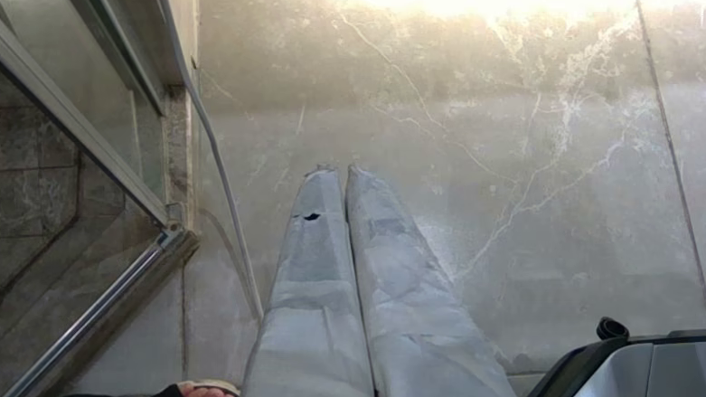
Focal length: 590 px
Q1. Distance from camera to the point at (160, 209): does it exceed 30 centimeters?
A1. Yes

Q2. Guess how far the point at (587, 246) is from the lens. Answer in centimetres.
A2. 72.3 centimeters

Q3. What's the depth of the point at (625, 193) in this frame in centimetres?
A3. 74.5 centimeters

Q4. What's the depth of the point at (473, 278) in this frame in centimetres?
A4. 70.2 centimeters

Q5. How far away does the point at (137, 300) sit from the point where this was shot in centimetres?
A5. 64.4 centimeters

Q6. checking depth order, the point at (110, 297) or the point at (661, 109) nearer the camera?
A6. The point at (110, 297)

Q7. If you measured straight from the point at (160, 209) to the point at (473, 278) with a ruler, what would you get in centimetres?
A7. 36.7 centimeters

